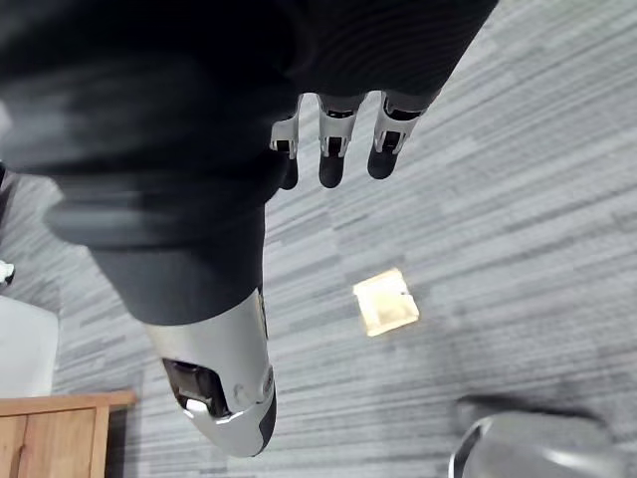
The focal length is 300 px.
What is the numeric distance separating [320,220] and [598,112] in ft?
2.009

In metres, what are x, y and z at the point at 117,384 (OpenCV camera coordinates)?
(-0.662, 0.461, 1.036)

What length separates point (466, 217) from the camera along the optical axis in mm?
636

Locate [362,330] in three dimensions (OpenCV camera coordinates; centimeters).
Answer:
(11.2, 16.8, 64.1)

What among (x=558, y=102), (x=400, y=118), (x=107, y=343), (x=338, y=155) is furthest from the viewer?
(x=107, y=343)

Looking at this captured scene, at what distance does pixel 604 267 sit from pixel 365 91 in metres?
0.655

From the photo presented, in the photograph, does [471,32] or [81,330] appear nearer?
[471,32]

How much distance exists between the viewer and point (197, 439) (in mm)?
780

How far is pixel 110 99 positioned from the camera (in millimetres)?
36

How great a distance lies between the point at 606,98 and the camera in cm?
57.4

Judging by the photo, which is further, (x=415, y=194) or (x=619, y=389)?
(x=415, y=194)

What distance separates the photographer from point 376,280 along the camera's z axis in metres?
0.646

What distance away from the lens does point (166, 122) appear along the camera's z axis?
38 mm

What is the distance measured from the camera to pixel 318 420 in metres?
0.625

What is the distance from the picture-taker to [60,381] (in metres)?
1.250

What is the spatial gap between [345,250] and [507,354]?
0.377m

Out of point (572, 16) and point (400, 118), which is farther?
point (572, 16)

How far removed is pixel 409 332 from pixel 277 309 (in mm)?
338

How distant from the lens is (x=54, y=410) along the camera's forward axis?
0.730 metres

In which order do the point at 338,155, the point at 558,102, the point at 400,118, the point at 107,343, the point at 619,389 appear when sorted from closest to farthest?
the point at 400,118 → the point at 338,155 → the point at 619,389 → the point at 558,102 → the point at 107,343

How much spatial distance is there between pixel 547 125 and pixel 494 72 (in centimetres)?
20.9

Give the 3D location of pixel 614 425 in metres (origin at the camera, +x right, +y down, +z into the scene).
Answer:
(0.439, 0.252, 0.419)

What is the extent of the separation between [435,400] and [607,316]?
1.014ft
